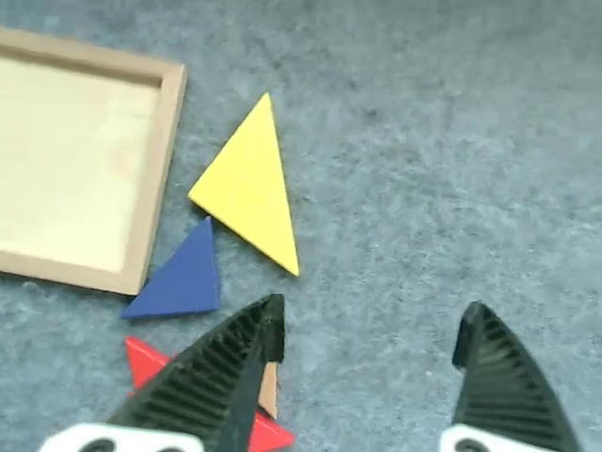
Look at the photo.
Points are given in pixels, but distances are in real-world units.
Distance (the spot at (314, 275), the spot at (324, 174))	2 inches.
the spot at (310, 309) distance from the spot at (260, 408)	2 inches.
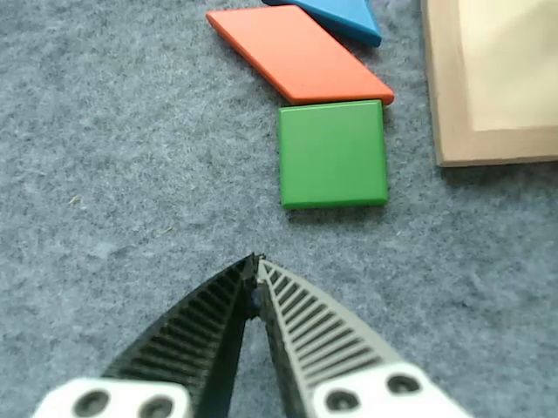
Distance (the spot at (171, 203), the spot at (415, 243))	3 inches.
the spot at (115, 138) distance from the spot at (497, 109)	5 inches.
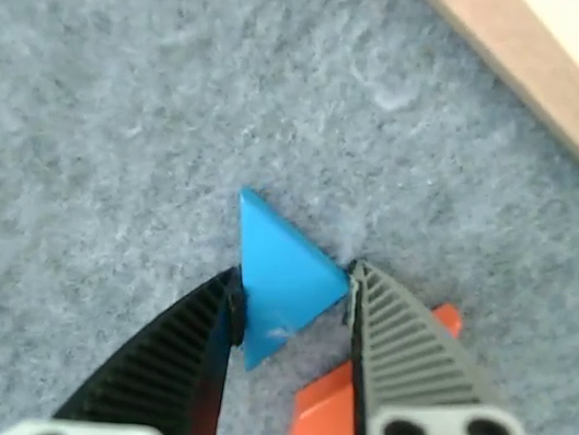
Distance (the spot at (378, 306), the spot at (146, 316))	2 inches.
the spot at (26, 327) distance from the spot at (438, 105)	4 inches.
